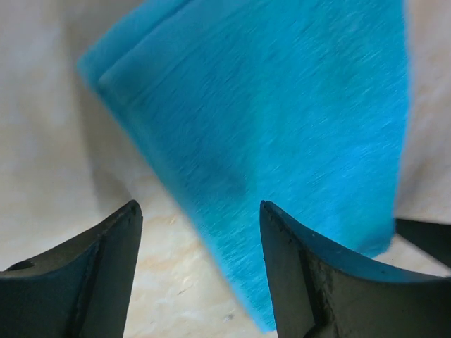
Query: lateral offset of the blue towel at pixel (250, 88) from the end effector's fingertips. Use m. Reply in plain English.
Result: Just about 0.023 m to the right.
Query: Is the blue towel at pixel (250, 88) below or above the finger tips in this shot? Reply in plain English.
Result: In the shot, the blue towel at pixel (250, 88) is above the finger tips.
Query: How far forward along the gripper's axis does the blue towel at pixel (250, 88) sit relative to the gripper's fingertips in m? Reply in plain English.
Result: About 0.039 m.
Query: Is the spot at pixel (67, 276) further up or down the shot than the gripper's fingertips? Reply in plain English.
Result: In the shot, the spot at pixel (67, 276) appears further down.
